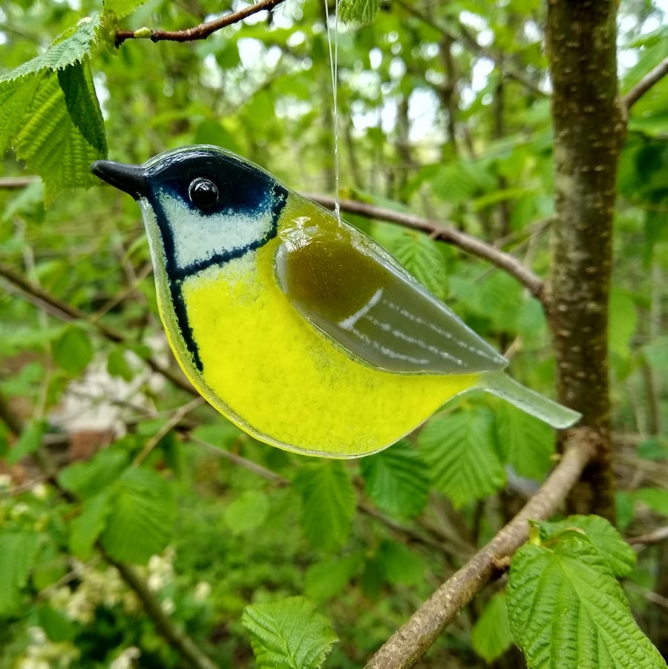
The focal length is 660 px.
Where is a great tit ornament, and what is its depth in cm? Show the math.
Location: (299, 312)
Edge pixels: (91, 168), (570, 424)
Apparent span = sqrt((570 - 91)**2 + (424 - 168)**2) = 543 px
Physical span ~ 12.1 cm
Depth = focal length * physical span / apparent span = 660 * 12.1 / 543 = 14.7 cm
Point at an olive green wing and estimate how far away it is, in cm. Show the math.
Location: (375, 304)
Edge pixels: (280, 235), (500, 368)
Apparent span = sqrt((500 - 280)**2 + (368 - 235)**2) = 257 px
Physical span ~ 5.9 cm
Depth = focal length * physical span / apparent span = 660 * 5.9 / 257 = 15.2 cm
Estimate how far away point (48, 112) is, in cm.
17.0
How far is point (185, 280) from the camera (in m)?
0.141
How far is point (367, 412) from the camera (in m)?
0.151
